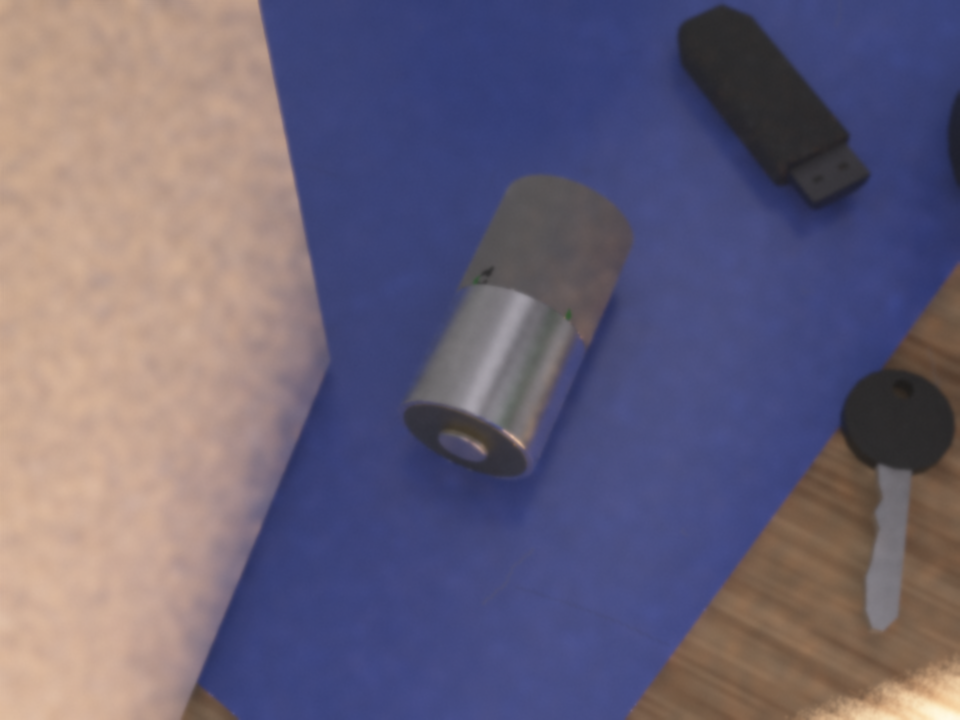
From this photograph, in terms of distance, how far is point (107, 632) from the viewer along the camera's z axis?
7.01 inches

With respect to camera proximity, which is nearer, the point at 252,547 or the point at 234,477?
the point at 234,477

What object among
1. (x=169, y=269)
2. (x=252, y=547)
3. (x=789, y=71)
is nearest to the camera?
(x=169, y=269)

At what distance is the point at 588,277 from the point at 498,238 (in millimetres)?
18

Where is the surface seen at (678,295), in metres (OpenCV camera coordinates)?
(0.039, -0.013, 0.264)

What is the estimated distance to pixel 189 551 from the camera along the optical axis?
0.20 metres

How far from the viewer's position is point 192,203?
16.4cm

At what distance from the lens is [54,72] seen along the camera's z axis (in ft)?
0.40

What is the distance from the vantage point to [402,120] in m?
0.28

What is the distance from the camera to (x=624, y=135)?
0.923 feet

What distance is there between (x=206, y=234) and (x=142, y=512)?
0.04m

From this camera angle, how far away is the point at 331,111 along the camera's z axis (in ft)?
0.93

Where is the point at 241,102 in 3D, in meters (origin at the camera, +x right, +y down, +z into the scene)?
(-0.030, -0.032, 0.170)

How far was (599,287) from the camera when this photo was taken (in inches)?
9.56

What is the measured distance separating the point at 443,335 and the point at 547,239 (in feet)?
0.08

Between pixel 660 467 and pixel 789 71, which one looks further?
pixel 789 71

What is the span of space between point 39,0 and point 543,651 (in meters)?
0.15

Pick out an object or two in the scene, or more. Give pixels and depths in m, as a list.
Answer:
- battery [518, 327]: 0.232 m
